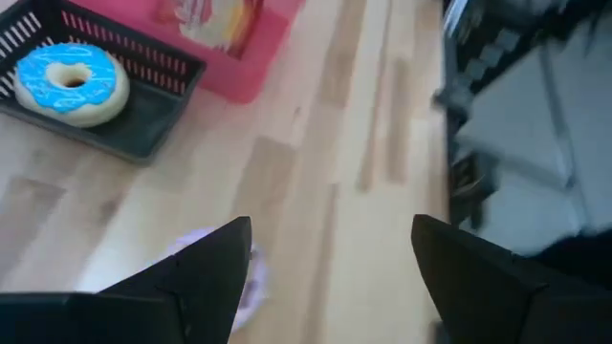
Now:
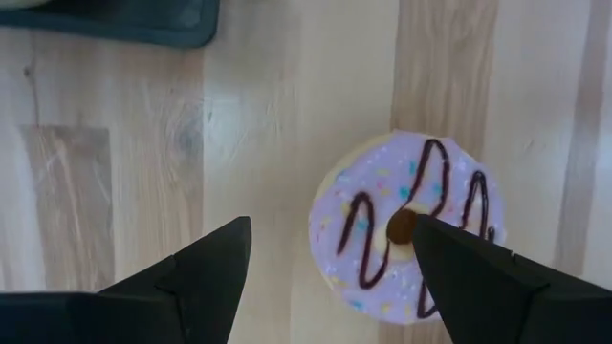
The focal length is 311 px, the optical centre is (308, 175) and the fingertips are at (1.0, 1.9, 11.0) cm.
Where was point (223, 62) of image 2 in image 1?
[148, 179]
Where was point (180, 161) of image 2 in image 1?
[97, 217]
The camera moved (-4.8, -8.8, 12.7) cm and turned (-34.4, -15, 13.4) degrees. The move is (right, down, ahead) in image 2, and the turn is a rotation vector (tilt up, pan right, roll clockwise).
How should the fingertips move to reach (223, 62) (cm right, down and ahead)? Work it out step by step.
In image 1: (148, 179)
Lens distortion: small
With the camera's turn undone = (148, 179) rotated by (34.4, 15, -13.4) degrees = (209, 13)
Shift in y = 13 - 62 = -49 px
Pixels from centre = 13 - 175 = -162 px
Depth = (focal length × move down - pixels from centre × move ahead) / shift = (311 × (-8.8) - (-162) × 12.7) / (-49) = (-2736.8 - (-2057.4)) / (-49) = -679.4 / (-49) = 13.9 cm
Right of the camera = (x - centre x) × depth / focal length = (223 - 308) × 13.9 / 311 = -3.8 cm
Down from the camera = (y - centre y) × depth / focal length = (62 - 175) × 13.9 / 311 = -5.1 cm
Offset = (right, down, depth) - fingertips = (-3.8, -5.1, 13.9) - (1.0, 1.9, 11.0) = (-4.8, -7.0, 2.9) cm
Between the fingers? no
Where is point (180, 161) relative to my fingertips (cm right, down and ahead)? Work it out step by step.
In image 1: (97, 217)
Lens distortion: small
With the camera's turn undone = (97, 217) rotated by (34.4, 15, -13.4) degrees = (185, 65)
Shift in y = 65 - 161 = -96 px
Pixels from centre = 65 - 175 = -110 px
Depth = (focal length × move down - pixels from centre × move ahead) / shift = (311 × (-8.8) - (-110) × 12.7) / (-96) = (-2736.8 - (-1397)) / (-96) = -1339.8 / (-96) = 14.0 cm
Right of the camera = (x - centre x) × depth / focal length = (180 - 308) × 14.0 / 311 = -5.8 cm
Down from the camera = (y - centre y) × depth / focal length = (161 - 175) × 14.0 / 311 = -0.6 cm
Offset = (right, down, depth) - fingertips = (-5.8, -0.6, 14.0) - (1.0, 1.9, 11.0) = (-6.8, -2.5, 3.0) cm
Between the fingers? no
